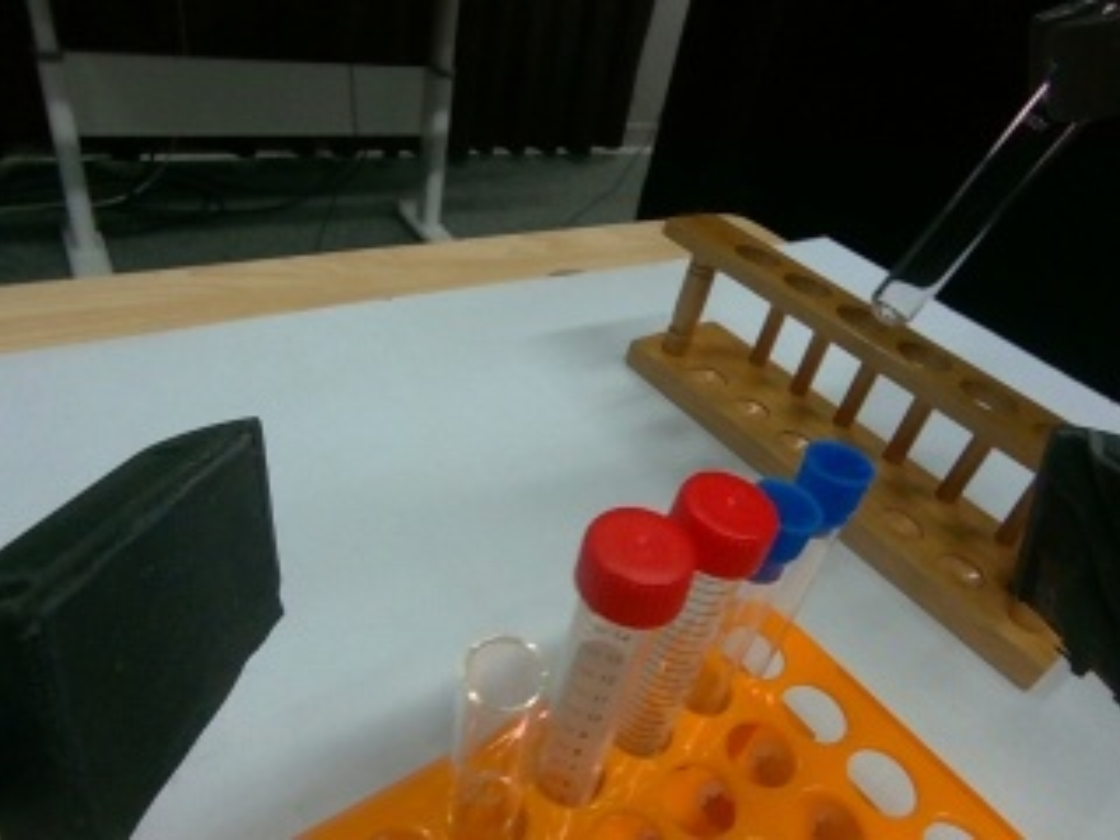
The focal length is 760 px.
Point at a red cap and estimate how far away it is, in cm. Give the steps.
Location: (631, 572)
Endpoints: (621, 624), (649, 512)
Apparent size = √((649 − 621)² + (624 − 512)²) = 115 px
True size ≈ 2.1 cm
Depth = focal length × true size ÷ apparent size = 760 × 2.1 ÷ 115 = 13.9 cm
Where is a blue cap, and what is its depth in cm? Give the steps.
Location: (834, 477)
Endpoints: (803, 468), (860, 502)
Apparent size = √((860 − 803)² + (502 − 468)²) = 66 px
True size ≈ 1.5 cm
Depth = focal length × true size ÷ apparent size = 760 × 1.5 ÷ 66 = 17.3 cm
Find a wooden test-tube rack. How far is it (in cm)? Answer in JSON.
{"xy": [922, 533], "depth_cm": 32.7}
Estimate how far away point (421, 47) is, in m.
2.03
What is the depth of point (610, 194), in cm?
241.9
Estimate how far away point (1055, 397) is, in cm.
48.9
